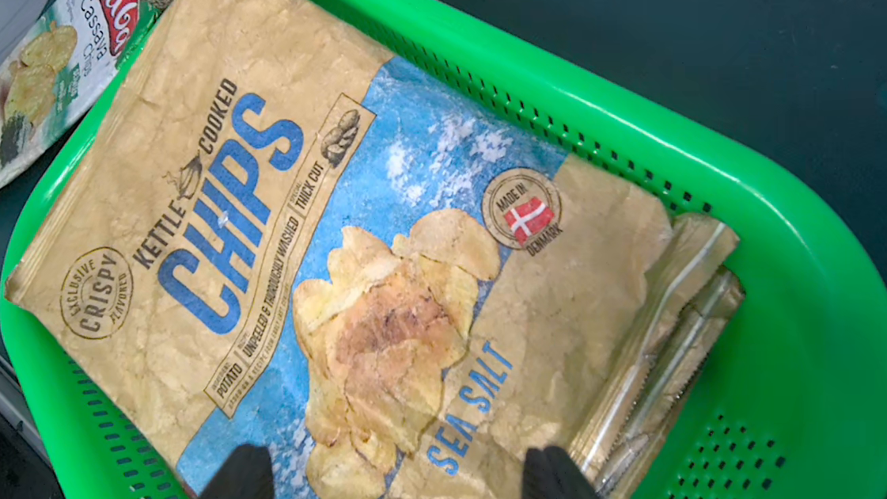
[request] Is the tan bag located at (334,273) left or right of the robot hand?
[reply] left
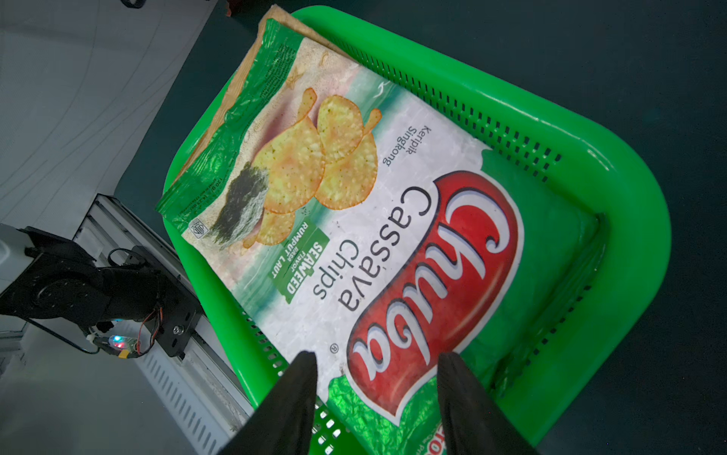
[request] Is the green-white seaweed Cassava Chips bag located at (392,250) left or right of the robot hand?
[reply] right
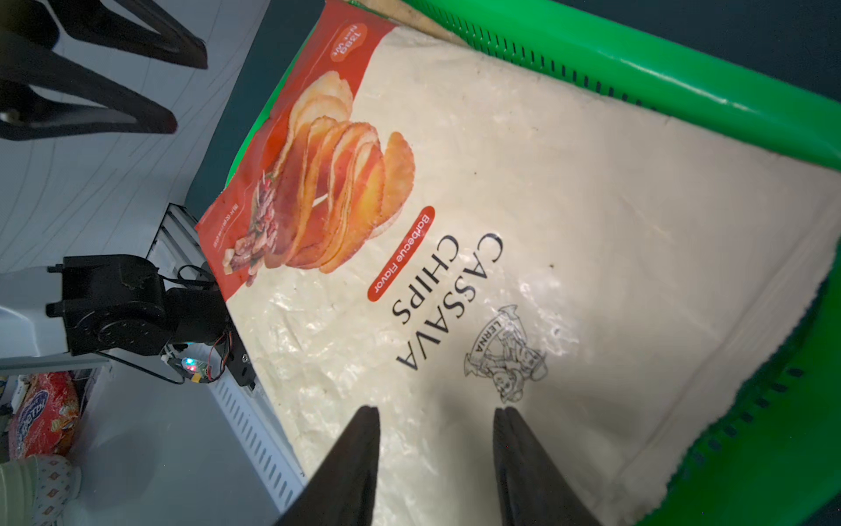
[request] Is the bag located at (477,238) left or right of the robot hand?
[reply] right
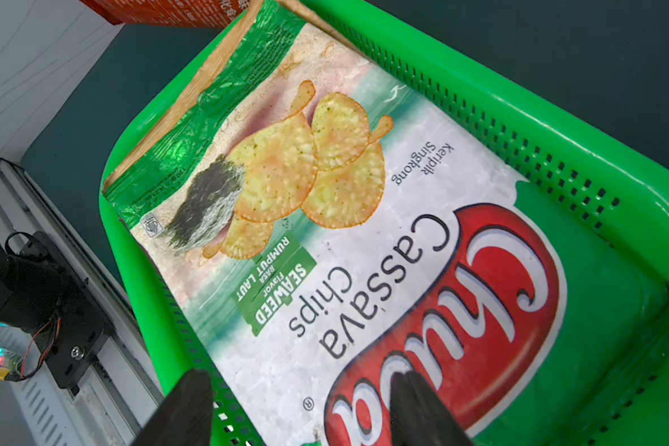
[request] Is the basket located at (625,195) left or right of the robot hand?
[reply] right
